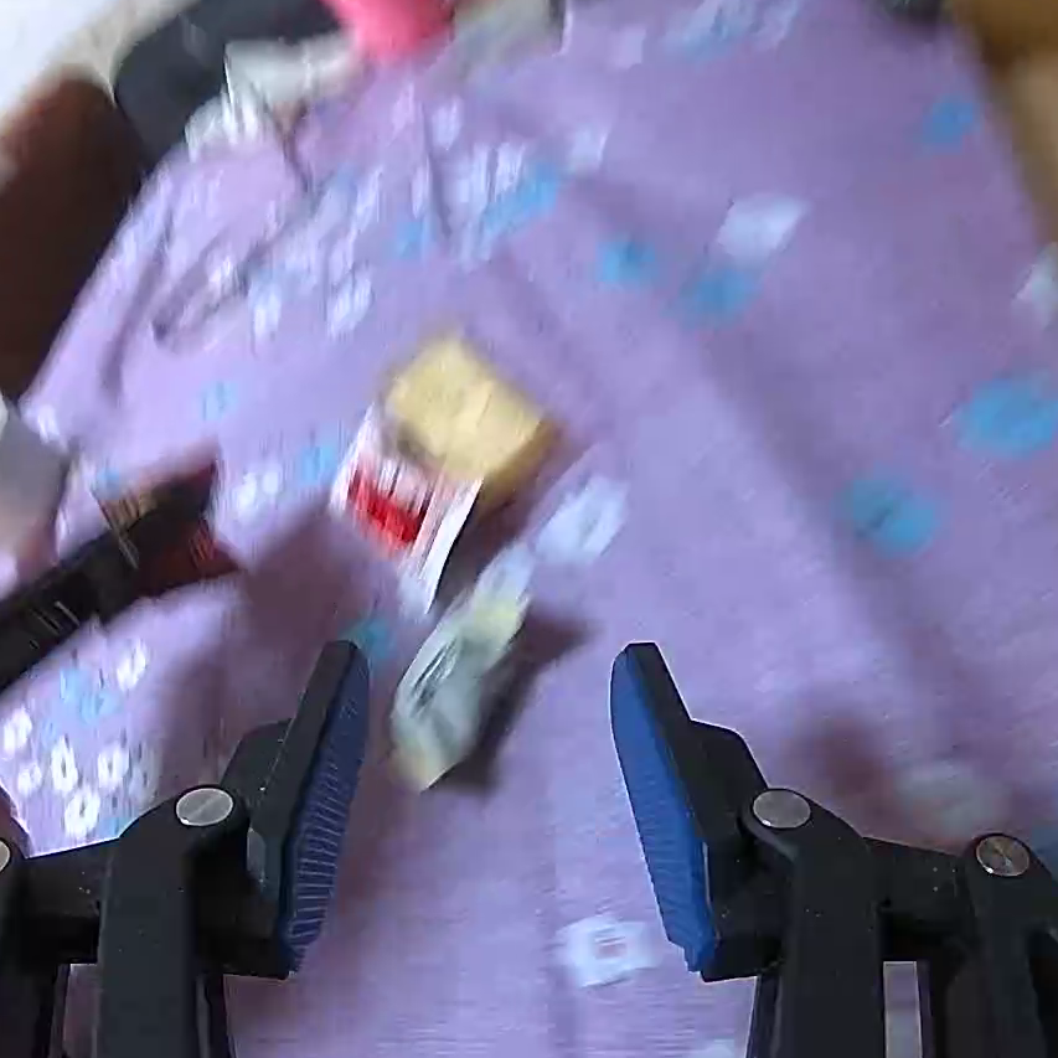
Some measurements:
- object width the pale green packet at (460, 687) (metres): 0.026
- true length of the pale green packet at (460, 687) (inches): 2.8
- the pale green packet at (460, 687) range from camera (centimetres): 18.6
